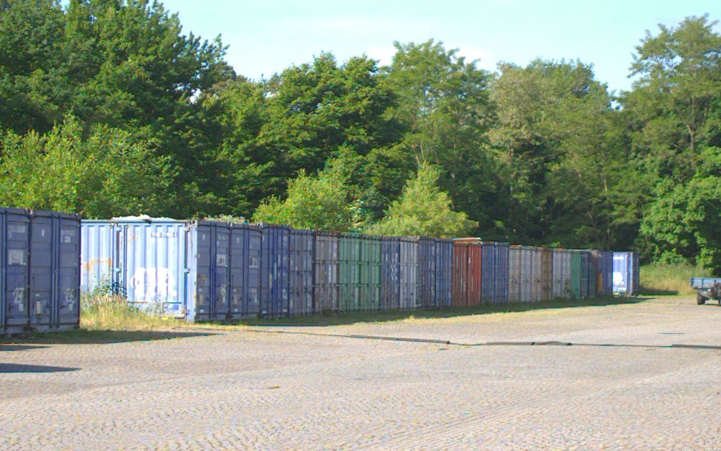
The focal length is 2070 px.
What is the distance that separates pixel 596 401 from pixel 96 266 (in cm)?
2038

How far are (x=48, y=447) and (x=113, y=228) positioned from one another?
113 feet

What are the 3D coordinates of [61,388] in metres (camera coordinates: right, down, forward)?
(-3.88, 2.10, 26.78)

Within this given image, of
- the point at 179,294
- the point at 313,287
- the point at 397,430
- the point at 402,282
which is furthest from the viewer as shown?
the point at 402,282

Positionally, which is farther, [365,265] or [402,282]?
[402,282]

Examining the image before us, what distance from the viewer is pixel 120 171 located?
204 ft

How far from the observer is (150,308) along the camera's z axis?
51.6 m

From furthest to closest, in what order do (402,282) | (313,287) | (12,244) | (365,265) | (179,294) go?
(402,282), (365,265), (313,287), (179,294), (12,244)

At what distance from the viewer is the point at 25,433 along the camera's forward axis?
19155 millimetres

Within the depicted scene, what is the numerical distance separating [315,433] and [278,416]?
195 cm

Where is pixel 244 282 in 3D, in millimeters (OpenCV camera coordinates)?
(-3001, 1458, 53422)

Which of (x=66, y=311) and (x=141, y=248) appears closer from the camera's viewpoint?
(x=66, y=311)

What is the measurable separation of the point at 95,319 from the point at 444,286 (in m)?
30.8

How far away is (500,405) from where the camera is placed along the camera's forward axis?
24.5 m

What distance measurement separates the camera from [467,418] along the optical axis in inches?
880

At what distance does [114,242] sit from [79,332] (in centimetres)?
896

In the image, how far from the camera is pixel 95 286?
4424cm

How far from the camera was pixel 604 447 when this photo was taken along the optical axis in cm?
1855

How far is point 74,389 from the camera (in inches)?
1056

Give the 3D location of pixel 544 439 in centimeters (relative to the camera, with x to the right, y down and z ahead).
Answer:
(176, 203, 1982)

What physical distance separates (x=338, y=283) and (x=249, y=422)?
1593 inches

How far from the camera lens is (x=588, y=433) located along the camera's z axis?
800 inches

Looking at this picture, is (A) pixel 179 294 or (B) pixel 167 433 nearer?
(B) pixel 167 433
